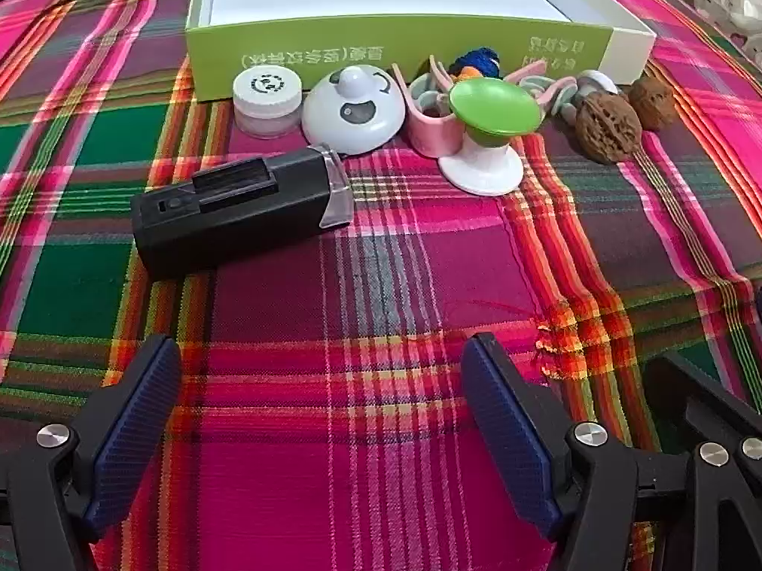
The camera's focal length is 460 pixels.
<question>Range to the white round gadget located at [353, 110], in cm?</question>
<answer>16.4 centimetres</answer>
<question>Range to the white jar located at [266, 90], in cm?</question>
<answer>17.1 centimetres</answer>
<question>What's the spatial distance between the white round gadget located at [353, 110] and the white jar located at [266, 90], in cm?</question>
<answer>3.5 centimetres</answer>
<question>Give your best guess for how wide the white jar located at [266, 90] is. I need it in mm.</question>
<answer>26 millimetres</answer>
